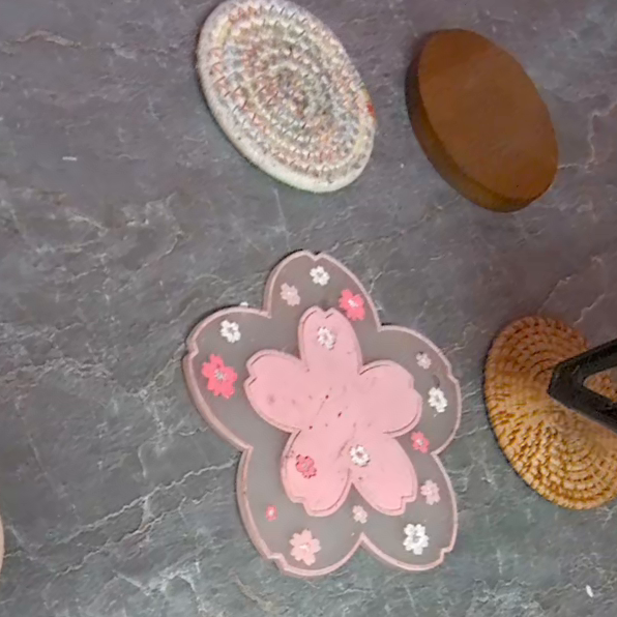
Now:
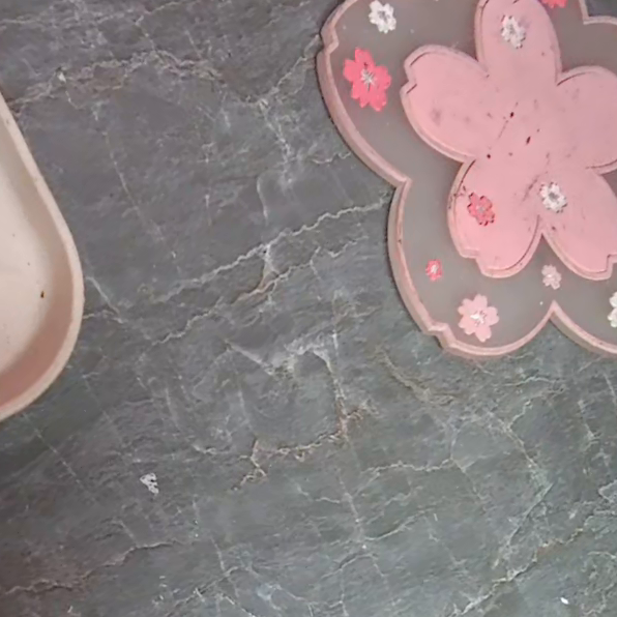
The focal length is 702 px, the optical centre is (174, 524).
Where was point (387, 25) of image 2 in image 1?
[234, 337]
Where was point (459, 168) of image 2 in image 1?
[288, 436]
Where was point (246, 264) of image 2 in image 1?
[129, 512]
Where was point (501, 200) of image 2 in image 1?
[321, 459]
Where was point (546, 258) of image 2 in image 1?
[355, 500]
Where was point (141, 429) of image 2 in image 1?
out of view
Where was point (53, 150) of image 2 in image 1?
out of view
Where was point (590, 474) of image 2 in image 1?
out of view
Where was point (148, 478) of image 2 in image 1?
out of view
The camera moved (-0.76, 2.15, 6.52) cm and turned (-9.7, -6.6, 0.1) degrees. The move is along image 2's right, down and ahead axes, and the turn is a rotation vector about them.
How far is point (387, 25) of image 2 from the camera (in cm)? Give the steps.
Match in image 1: (234, 337)
Lens distortion: small, but non-square pixels can throw off triangulation
Depth ≈ 23.0 cm
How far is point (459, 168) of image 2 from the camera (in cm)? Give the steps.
Match in image 1: (288, 436)
Lens distortion: small, but non-square pixels can throw off triangulation
Depth ≈ 23.4 cm
